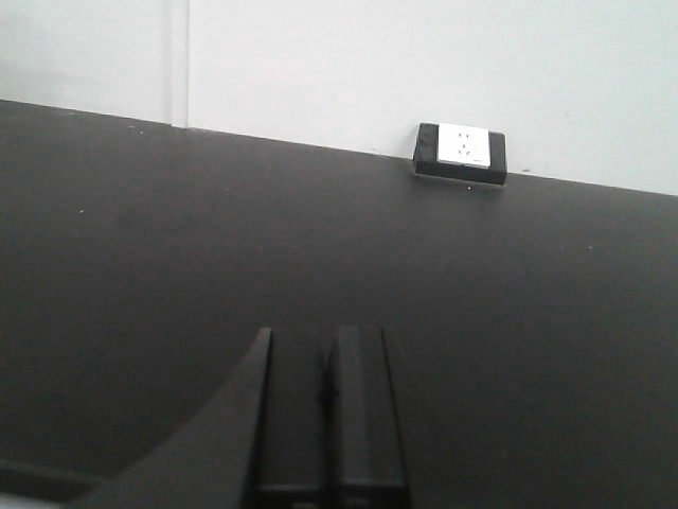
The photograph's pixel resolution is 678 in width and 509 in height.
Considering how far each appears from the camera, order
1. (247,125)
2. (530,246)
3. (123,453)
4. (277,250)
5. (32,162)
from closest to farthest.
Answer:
(123,453) < (277,250) < (530,246) < (32,162) < (247,125)

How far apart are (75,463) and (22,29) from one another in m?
0.870

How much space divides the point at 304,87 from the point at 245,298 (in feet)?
1.818

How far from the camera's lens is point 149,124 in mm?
935

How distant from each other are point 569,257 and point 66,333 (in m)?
0.541

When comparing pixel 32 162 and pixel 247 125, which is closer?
pixel 32 162

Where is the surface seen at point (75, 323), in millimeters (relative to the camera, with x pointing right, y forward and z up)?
(-187, 399, -68)

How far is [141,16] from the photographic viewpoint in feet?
2.918

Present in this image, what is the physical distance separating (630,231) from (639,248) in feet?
0.212

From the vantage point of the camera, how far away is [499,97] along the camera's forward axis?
2.939ft

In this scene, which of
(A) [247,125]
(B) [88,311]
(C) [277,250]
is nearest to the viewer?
(B) [88,311]

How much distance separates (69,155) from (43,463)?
1.788 feet

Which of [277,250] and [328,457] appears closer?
[328,457]

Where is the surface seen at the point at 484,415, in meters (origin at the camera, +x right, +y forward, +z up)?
(0.110, 0.364, -0.125)

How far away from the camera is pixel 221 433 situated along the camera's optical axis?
0.080m

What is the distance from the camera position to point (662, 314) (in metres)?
0.528

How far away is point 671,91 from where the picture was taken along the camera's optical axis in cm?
86.8

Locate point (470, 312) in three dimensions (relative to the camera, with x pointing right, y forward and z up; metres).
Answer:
(0.135, 0.485, -0.073)

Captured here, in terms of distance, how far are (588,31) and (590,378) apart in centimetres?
64.3

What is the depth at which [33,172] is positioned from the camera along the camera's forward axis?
0.665m

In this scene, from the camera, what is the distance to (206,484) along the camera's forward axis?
6.7 cm

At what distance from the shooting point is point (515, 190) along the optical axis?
33.47 inches
